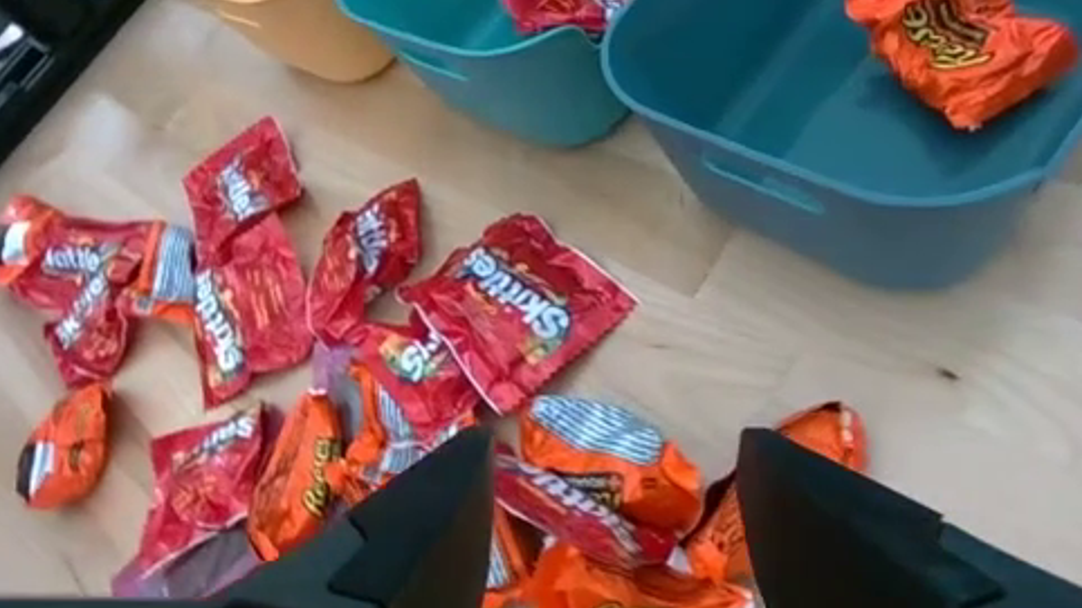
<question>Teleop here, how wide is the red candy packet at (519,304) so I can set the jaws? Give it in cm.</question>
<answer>6.7</answer>
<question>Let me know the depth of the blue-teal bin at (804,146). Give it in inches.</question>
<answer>11.4</answer>
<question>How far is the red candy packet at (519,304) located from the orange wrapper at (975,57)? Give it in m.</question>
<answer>0.190</answer>
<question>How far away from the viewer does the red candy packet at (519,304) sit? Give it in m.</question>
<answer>0.295</answer>
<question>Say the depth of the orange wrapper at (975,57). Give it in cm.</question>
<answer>25.7</answer>
